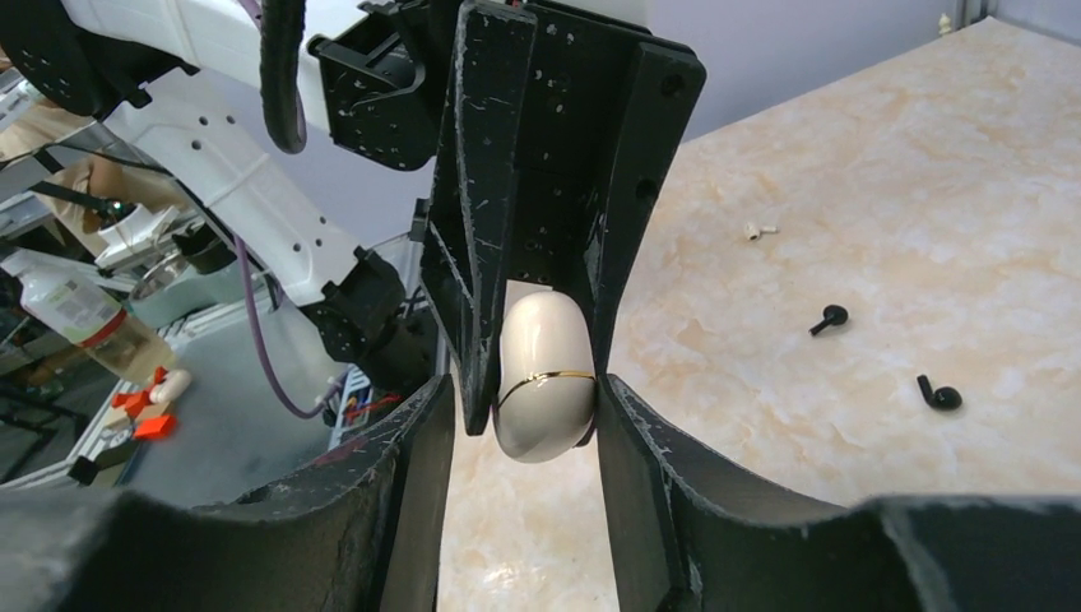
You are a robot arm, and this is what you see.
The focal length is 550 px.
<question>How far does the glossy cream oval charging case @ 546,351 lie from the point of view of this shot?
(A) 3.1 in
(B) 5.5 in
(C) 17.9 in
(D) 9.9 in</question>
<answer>B</answer>
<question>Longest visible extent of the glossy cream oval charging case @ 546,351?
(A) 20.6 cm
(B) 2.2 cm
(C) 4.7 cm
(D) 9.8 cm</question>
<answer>C</answer>
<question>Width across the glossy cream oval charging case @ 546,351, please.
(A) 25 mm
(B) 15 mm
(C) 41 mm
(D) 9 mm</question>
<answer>A</answer>
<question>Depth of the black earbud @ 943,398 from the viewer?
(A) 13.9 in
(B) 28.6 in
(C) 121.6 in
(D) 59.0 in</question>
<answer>A</answer>
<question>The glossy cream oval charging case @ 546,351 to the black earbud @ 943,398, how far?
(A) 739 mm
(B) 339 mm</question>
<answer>B</answer>
